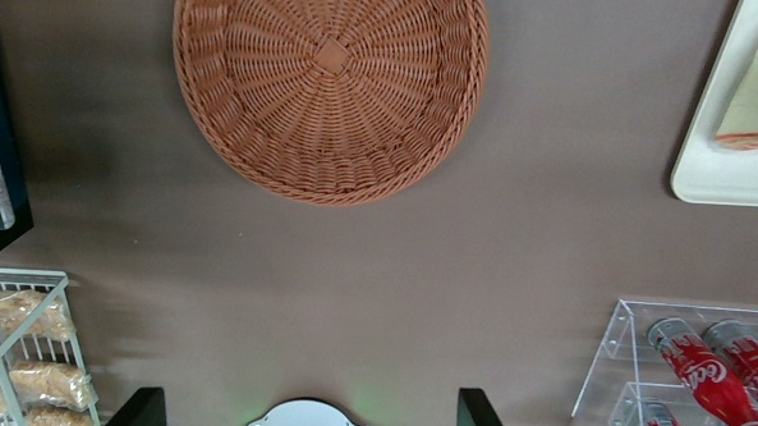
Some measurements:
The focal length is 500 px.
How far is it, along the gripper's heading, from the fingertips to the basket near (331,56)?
About 37.6 cm, forward only.
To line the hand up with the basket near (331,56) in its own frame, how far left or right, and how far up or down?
It's 0.7 cm left and 17.6 cm up.
